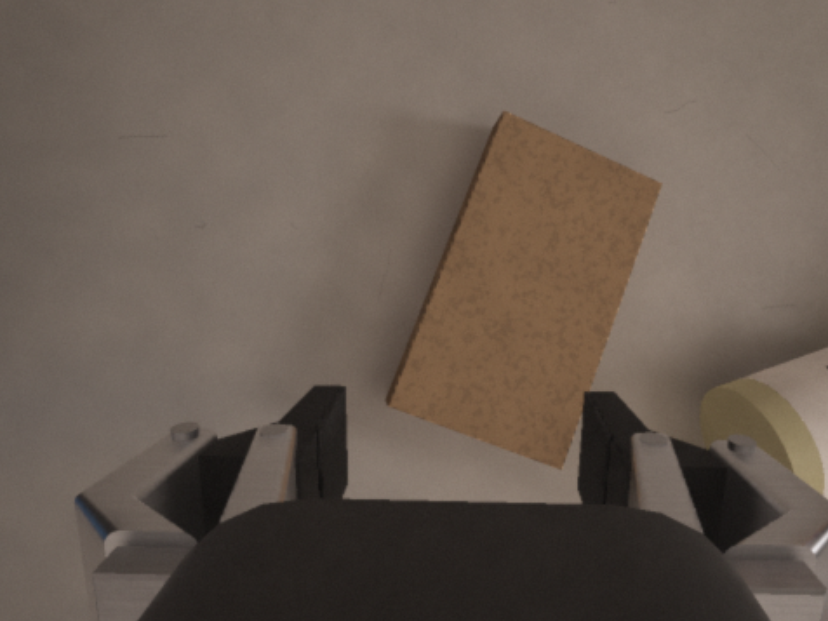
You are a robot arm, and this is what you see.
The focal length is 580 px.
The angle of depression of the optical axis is 84°.
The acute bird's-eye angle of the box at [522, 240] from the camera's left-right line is 68°.
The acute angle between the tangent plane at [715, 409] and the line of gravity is 0°.
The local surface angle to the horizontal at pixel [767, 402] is 53°.
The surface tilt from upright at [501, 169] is 90°.
